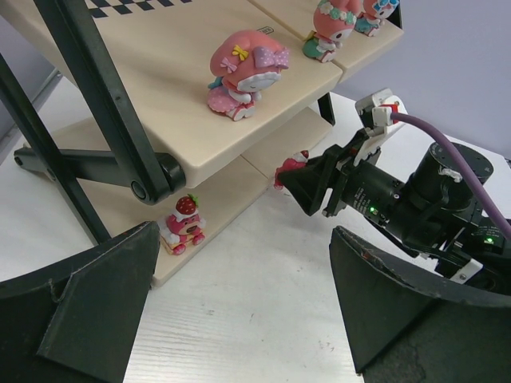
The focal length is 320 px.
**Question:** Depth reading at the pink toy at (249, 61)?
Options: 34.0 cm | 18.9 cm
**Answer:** 18.9 cm

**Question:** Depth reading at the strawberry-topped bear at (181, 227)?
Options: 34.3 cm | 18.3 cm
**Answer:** 34.3 cm

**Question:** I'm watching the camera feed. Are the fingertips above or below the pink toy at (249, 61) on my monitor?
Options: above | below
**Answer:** below

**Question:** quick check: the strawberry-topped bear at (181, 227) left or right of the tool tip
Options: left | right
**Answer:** left

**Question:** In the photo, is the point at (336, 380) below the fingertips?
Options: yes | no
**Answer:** yes

